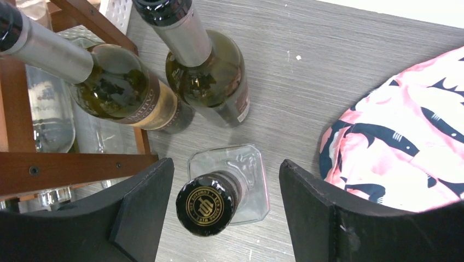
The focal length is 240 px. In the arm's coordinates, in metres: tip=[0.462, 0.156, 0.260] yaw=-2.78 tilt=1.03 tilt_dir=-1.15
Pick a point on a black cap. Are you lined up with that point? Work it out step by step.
Black cap: at (161, 12)
Spot straight below the gripper: (230, 164)
Gap right in the picture ≈ -0.026 m
Gap up in the picture ≈ 0.072 m
Picture right, in the arm's axes = (cos(yaw), sin(yaw)) = (cos(-2.78), sin(-2.78)) = (-0.935, -0.354)
Picture up, in the arm's axes = (-sin(yaw), cos(yaw)) = (0.354, -0.935)
Move = gap right × picture right + gap up × picture up = -0.026 × (-0.935, -0.354) + 0.072 × (0.354, -0.935) = (0.050, -0.058) m
New position = tip + move = (0.462, 0.156) + (0.050, -0.058) = (0.512, 0.098) m
Length of the move = √(0.050² + (-0.058)²) = 0.077 m
Lined up (within 0.02 m)? 0.077 ≥ 0.02, so no
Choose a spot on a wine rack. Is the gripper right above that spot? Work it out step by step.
Wine rack: at (34, 171)
Spot straight below the gripper: (230, 164)
Gap right in the picture ≈ -0.144 m
Gap up in the picture ≈ -0.007 m
Picture right, in the arm's axes = (cos(yaw), sin(yaw)) = (cos(-2.78), sin(-2.78)) = (-0.935, -0.354)
Picture up, in the arm's axes = (-sin(yaw), cos(yaw)) = (0.354, -0.935)
Move = gap right × picture right + gap up × picture up = -0.144 × (-0.935, -0.354) + (-0.007) × (0.354, -0.935) = (0.132, 0.058) m
New position = tip + move = (0.462, 0.156) + (0.132, 0.058) = (0.594, 0.214) m
Length of the move = √(0.132² + 0.058²) = 0.144 m
Lined up (within 0.02 m)? 0.144 ≥ 0.02, so no
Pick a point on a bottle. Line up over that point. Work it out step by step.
Bottle: at (205, 64)
Spot straight below the gripper: (230, 164)
Gap right in the picture ≈ -0.017 m
Gap up in the picture ≈ 0.076 m
Picture right, in the arm's axes = (cos(yaw), sin(yaw)) = (cos(-2.78), sin(-2.78)) = (-0.935, -0.354)
Picture up, in the arm's axes = (-sin(yaw), cos(yaw)) = (0.354, -0.935)
Move = gap right × picture right + gap up × picture up = -0.017 × (-0.935, -0.354) + 0.076 × (0.354, -0.935) = (0.043, -0.065) m
New position = tip + move = (0.462, 0.156) + (0.043, -0.065) = (0.505, 0.091) m
Length of the move = √(0.043² + (-0.065)²) = 0.078 m
Already lined up (within 0.02 m)? 0.078 ≥ 0.02, so no
